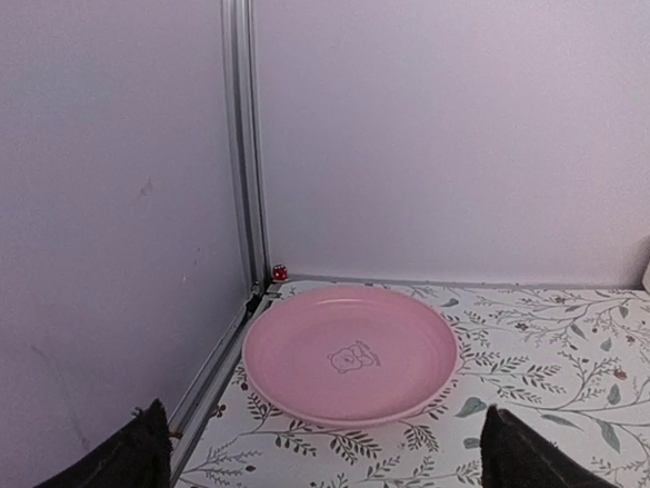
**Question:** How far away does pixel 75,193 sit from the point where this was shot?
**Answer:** Around 8.6 in.

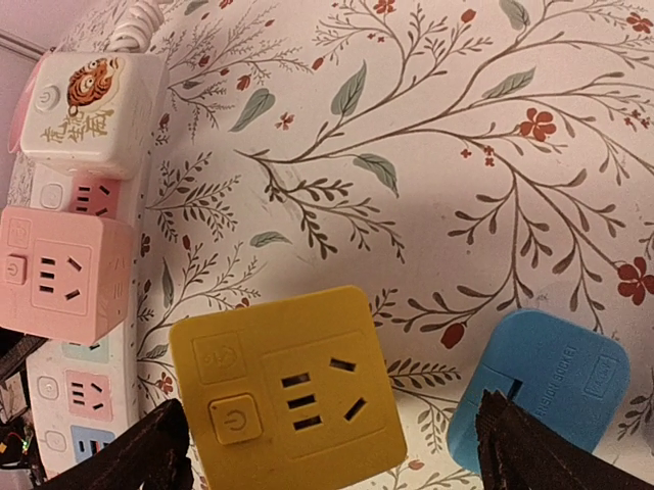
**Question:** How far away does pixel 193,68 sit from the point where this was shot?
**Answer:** Around 8.9 in.

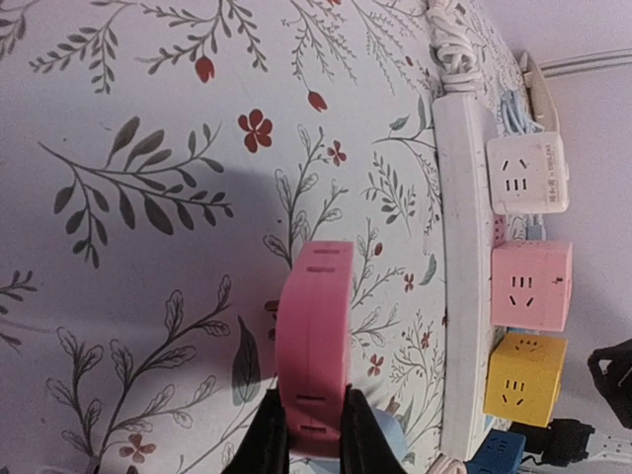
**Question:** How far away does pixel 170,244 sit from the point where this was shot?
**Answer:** Around 4.0 in.

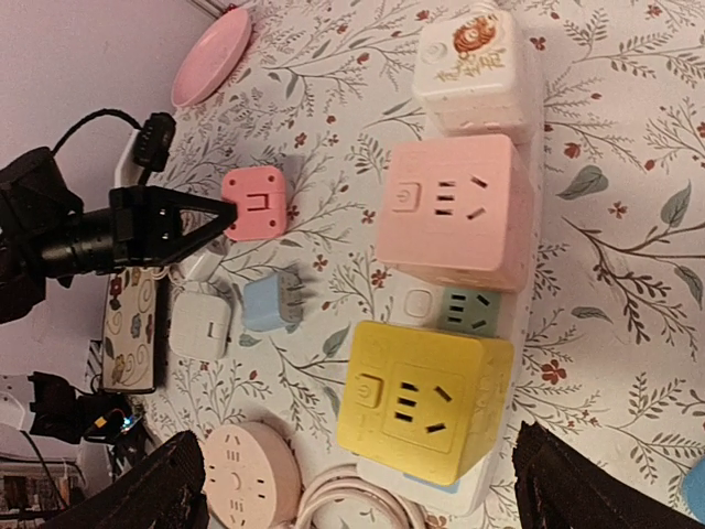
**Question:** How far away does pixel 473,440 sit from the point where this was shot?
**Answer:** Around 5.1 in.

